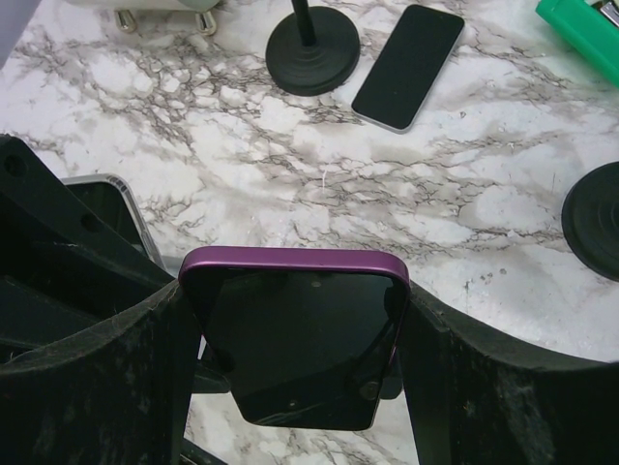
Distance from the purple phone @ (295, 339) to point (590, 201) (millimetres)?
approx. 334 millimetres
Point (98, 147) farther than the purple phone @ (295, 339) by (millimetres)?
approx. 356 millimetres
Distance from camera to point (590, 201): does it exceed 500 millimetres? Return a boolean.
false
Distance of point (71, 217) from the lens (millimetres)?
approx. 148 millimetres
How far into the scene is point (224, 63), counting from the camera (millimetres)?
approx. 473 millimetres
